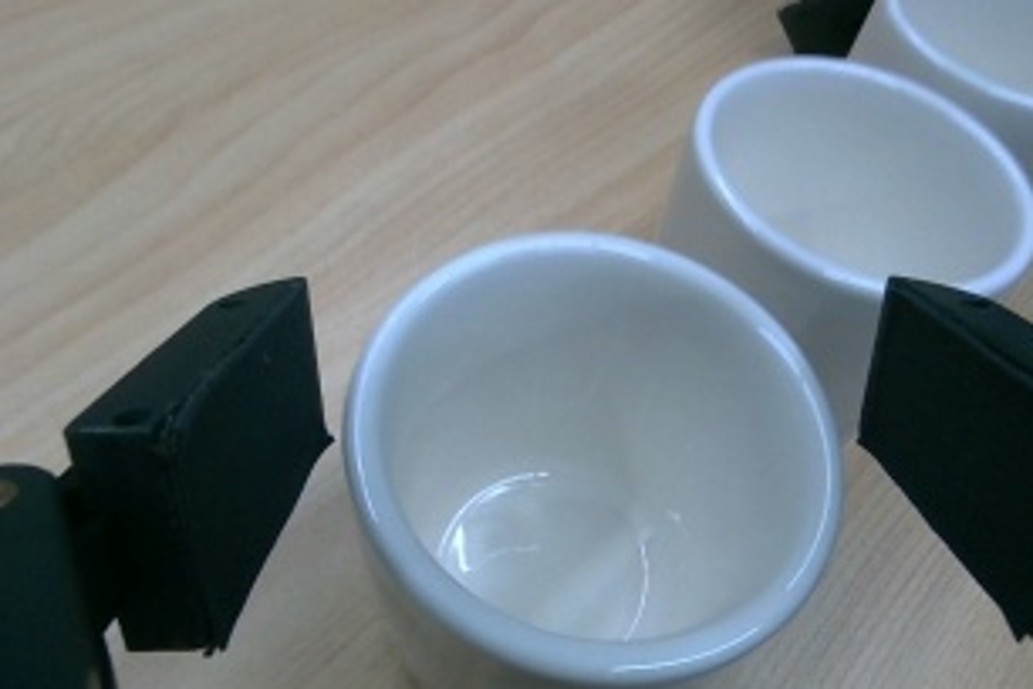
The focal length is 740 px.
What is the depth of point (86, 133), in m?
0.206
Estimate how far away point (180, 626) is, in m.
0.075
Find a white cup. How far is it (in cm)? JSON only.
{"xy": [592, 440], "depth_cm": 14.4}
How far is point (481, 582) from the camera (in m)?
0.145
